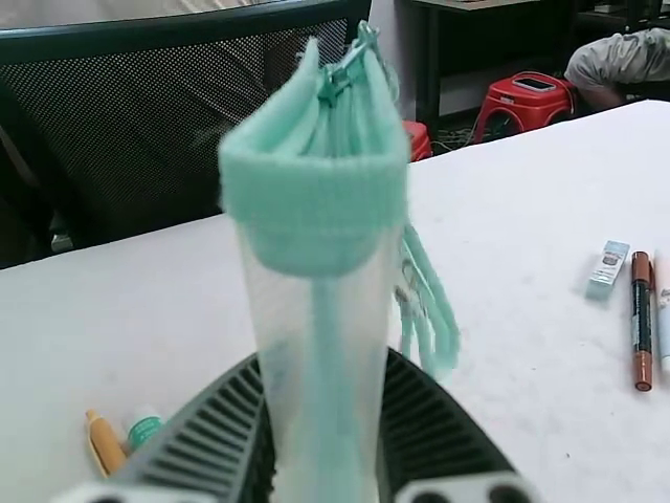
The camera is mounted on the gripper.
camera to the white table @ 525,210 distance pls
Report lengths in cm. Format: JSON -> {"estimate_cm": 41}
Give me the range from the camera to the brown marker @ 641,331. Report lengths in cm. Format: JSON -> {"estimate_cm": 29}
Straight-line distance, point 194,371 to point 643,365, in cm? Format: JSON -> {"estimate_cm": 27}
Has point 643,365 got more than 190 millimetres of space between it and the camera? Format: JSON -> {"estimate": true}
